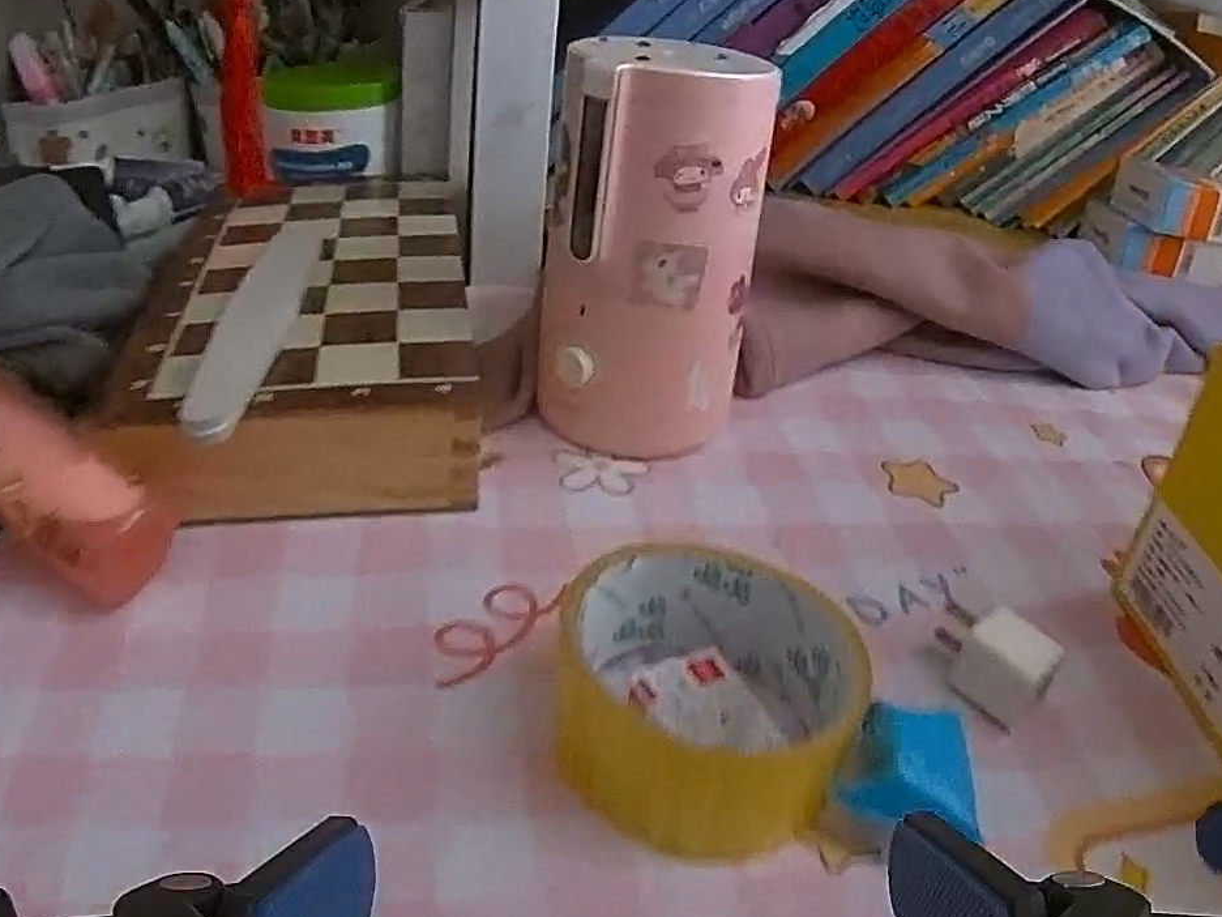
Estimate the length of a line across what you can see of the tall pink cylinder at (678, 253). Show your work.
Real span ≈ 8.0 cm
Opposite edges: (546, 236), (753, 264)
Span in the image = sqrt((753 - 546)^2 + (264 - 236)^2) = 209 px
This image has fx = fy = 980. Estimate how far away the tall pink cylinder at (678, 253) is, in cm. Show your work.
Depth = focal length * real span / span in the image = 980 * 8.0 / 209 = 37.5 cm
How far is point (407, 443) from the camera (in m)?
0.34
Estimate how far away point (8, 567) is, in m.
0.31
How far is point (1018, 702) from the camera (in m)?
0.30
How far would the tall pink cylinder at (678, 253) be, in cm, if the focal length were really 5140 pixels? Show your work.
Depth = focal length * real span / span in the image = 5140 * 8.0 / 209 = 196.7 cm
